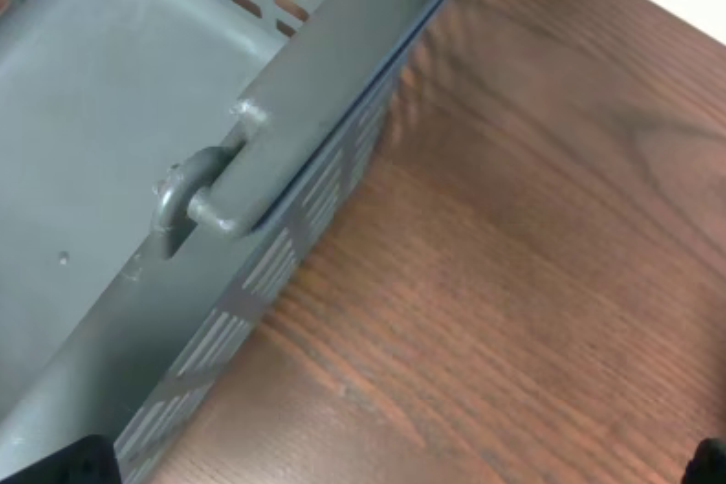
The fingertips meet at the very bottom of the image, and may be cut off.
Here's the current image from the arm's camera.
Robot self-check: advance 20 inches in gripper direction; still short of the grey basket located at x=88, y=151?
no
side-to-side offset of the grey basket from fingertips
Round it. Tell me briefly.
From here, 8 inches left.
